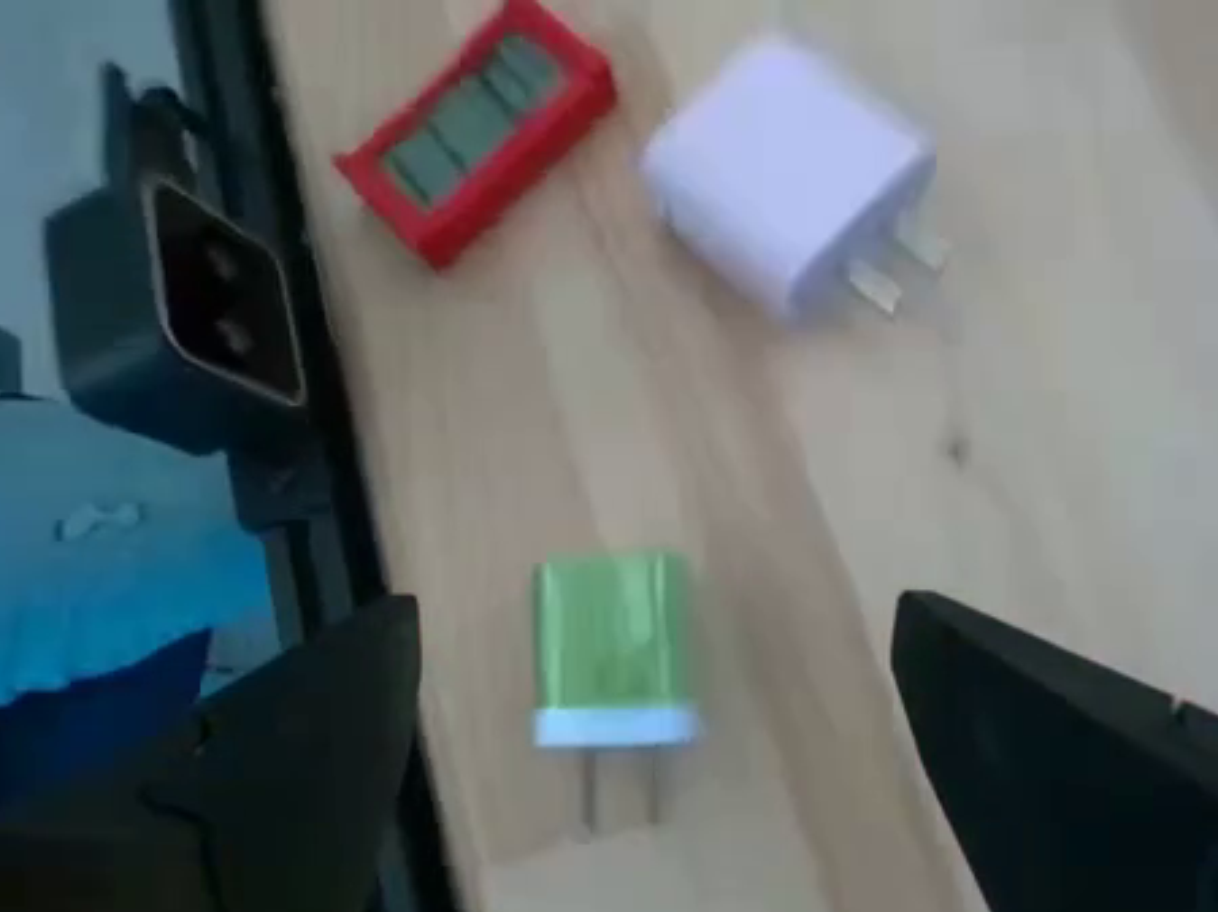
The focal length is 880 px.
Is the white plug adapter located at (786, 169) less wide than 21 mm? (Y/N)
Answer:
N
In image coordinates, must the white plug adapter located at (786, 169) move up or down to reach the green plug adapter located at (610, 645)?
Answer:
down
